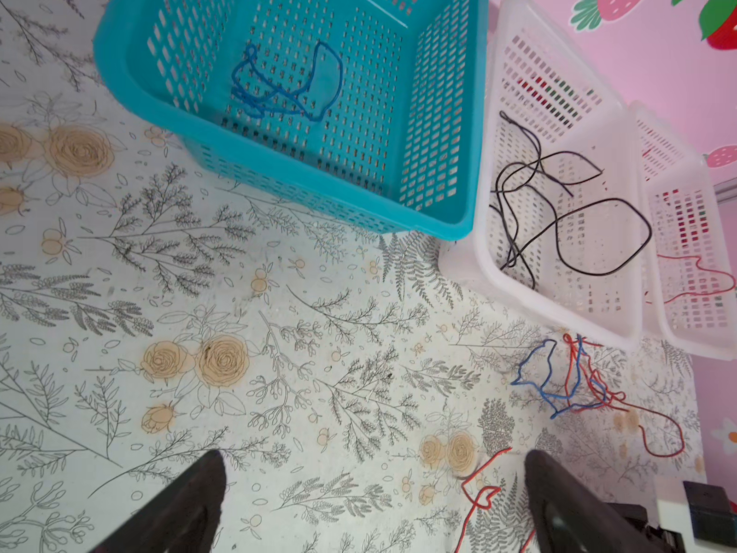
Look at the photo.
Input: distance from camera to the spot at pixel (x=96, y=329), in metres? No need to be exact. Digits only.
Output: 0.23
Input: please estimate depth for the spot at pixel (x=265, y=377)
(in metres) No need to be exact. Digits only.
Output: 0.27
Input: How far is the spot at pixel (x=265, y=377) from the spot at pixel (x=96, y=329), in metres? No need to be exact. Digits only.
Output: 0.12
